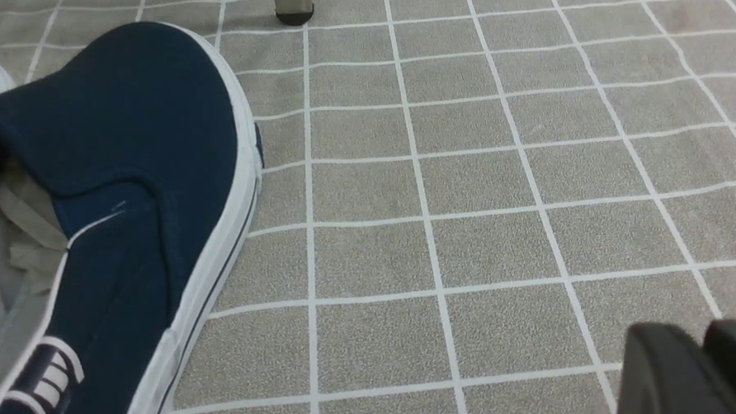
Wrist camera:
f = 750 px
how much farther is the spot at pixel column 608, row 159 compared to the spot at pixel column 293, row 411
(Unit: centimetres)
7.8
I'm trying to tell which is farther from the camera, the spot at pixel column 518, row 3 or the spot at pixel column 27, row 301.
spot at pixel column 518, row 3
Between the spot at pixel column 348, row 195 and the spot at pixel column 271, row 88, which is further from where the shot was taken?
spot at pixel column 271, row 88
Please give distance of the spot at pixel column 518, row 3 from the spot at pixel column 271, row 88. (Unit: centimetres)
15.1
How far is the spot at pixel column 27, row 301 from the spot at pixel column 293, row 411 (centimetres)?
10.2
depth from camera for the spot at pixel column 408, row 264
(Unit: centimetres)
28.6
